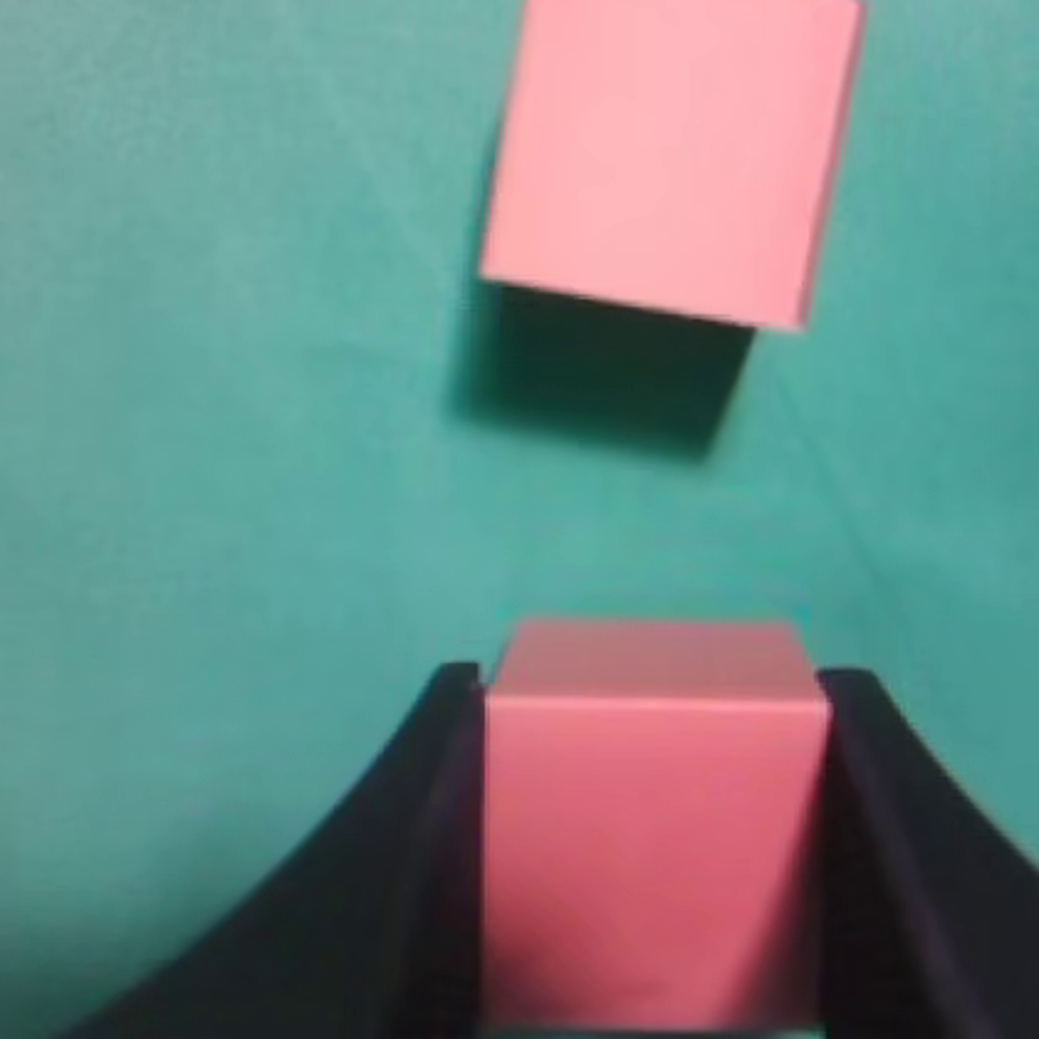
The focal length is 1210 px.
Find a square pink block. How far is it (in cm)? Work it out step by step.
Position in the image: (679, 87)
Opposite edges: (512, 104), (835, 164)
Size in pixels = √((835 − 512)² + (164 − 104)²) = 329 px
True size ≈ 2.9 cm
Depth = focal length × true size / size in pixels = 1210 × 2.9 / 329 = 10.7 cm
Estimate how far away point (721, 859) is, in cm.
11.1
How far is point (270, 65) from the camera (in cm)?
13.4
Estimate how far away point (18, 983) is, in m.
0.144
